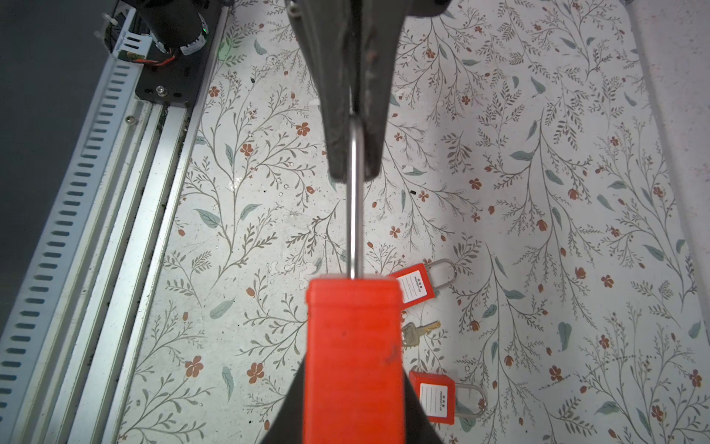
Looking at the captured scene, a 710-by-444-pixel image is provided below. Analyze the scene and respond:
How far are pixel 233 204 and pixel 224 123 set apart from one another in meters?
0.106

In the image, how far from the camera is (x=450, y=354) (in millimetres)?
292

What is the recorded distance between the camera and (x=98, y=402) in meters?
0.245

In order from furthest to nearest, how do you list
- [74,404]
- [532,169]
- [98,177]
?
[532,169] > [98,177] > [74,404]

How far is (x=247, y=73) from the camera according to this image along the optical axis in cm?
35.2

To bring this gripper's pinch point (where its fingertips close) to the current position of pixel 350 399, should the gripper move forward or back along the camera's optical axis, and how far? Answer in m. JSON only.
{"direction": "back", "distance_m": 0.044}

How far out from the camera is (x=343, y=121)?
2.79 inches

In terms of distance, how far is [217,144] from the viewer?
32.1 centimetres

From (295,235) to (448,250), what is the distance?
196mm

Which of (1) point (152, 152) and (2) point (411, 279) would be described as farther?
(1) point (152, 152)

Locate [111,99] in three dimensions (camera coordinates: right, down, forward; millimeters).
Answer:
(-309, -137, 318)

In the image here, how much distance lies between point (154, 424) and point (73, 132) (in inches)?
12.87

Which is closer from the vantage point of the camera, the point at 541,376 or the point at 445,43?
the point at 541,376

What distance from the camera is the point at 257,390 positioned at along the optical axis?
0.262 meters

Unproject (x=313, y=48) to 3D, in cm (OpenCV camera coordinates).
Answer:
(-1.1, -4.2, 6.7)

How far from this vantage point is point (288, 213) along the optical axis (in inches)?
12.21

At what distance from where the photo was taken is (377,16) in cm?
6.4

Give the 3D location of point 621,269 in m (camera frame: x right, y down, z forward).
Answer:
(0.370, 0.071, 0.343)

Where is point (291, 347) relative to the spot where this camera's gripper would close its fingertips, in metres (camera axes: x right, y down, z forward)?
(-0.066, 0.088, 0.181)

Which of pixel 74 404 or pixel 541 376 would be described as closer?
pixel 74 404

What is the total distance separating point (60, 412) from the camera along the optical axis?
239 mm

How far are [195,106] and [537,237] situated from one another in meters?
0.490

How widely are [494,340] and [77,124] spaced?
567 mm

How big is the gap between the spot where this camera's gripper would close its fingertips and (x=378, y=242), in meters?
0.223

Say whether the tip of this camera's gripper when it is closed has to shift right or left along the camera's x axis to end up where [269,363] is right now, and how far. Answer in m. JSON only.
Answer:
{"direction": "left", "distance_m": 0.089}

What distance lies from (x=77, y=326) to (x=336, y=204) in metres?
0.296

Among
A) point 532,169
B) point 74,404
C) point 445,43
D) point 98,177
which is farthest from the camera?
point 445,43
